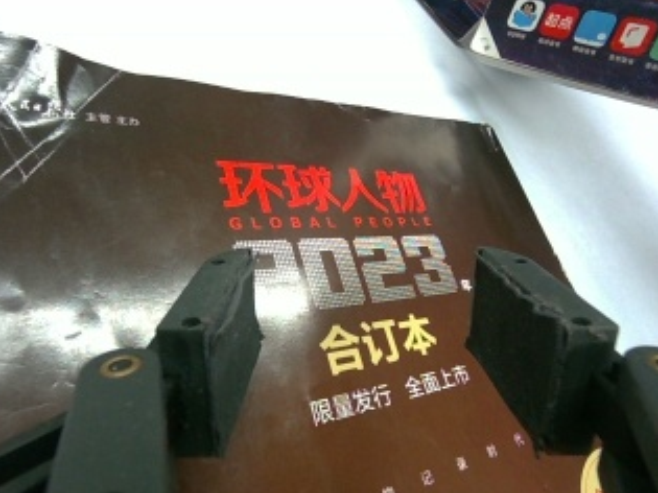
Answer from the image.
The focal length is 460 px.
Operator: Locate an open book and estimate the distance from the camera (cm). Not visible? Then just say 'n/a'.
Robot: n/a
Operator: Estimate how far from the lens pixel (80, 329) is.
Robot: 9.8 centimeters
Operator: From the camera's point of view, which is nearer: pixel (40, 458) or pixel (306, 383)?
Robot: pixel (40, 458)
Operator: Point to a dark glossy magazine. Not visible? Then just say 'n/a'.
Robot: (149, 232)
